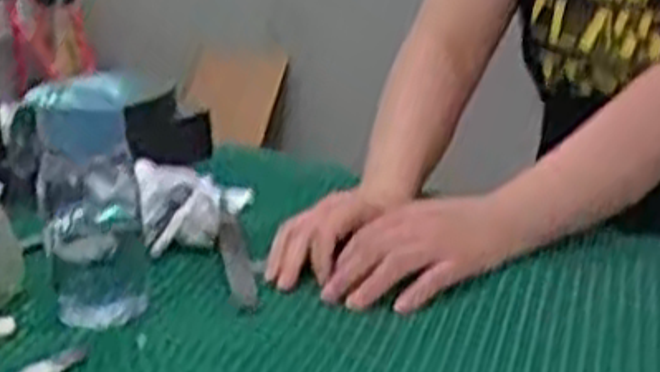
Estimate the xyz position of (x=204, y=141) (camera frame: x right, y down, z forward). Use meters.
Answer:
(-0.119, -0.042, 1.079)

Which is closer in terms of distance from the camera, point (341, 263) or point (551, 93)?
point (341, 263)

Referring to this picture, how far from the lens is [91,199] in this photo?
75.1 cm

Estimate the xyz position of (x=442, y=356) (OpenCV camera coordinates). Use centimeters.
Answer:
(6.5, 9.9, 65.3)

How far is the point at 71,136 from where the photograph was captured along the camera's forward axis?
2.337ft

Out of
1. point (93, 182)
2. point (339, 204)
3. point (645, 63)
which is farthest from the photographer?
point (645, 63)

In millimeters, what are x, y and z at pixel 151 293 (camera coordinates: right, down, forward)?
(-121, 73, 770)

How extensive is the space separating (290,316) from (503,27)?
363 mm

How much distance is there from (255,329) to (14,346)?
151 mm

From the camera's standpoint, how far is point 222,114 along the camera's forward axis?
8.979 ft

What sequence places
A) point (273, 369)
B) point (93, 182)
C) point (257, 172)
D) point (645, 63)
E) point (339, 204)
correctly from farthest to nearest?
point (257, 172)
point (645, 63)
point (339, 204)
point (93, 182)
point (273, 369)

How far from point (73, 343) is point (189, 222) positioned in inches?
6.65

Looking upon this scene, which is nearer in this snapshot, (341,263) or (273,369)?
(273,369)

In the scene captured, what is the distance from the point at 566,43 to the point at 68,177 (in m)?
0.458

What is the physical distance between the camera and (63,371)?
2.226 ft

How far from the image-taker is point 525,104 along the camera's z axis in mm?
1049

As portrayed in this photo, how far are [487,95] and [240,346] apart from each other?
46.2cm

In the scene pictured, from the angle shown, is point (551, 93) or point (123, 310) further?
point (551, 93)

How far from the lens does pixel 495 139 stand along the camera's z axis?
1.129 m

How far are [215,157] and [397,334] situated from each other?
1.423 feet

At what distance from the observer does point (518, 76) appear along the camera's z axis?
1.011m

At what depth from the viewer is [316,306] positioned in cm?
75.0

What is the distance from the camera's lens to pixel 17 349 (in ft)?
2.343
